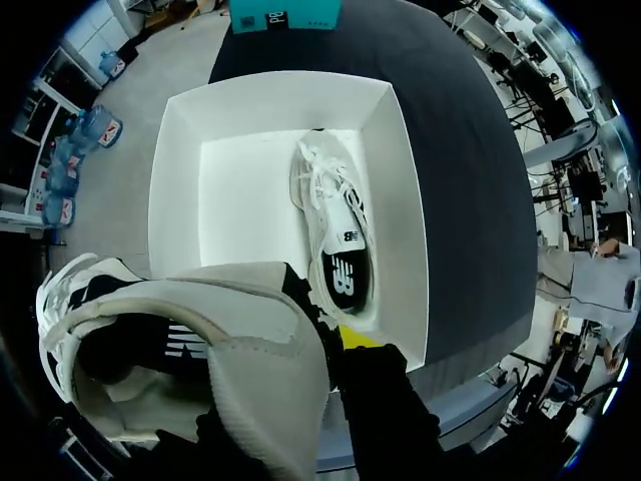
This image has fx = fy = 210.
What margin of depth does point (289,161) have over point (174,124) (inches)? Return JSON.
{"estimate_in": 5.1}
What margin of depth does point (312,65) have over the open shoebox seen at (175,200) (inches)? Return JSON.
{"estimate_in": 4.4}
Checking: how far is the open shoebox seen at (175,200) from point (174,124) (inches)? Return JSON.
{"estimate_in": 4.3}
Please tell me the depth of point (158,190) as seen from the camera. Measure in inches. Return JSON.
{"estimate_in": 7.5}
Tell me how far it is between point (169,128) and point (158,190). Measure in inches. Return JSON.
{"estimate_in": 3.5}
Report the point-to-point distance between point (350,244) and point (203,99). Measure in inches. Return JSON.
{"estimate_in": 10.9}
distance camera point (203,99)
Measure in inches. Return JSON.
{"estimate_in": 8.1}
